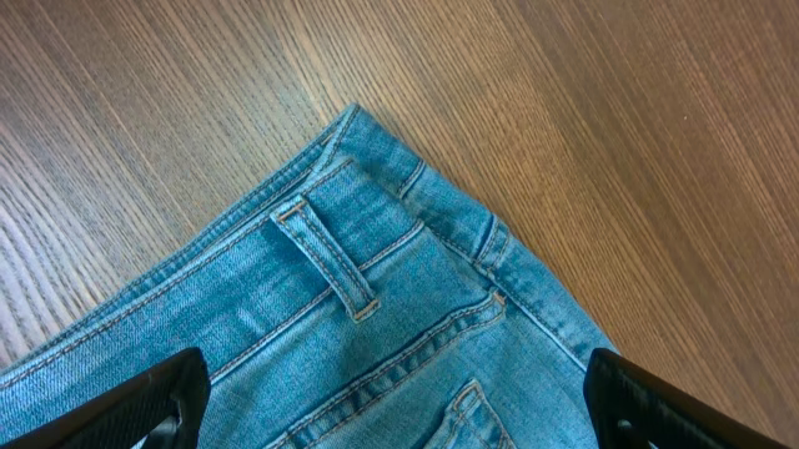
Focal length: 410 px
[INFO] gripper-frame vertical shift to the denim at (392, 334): 5 cm down
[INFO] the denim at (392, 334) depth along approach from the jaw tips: 7 cm
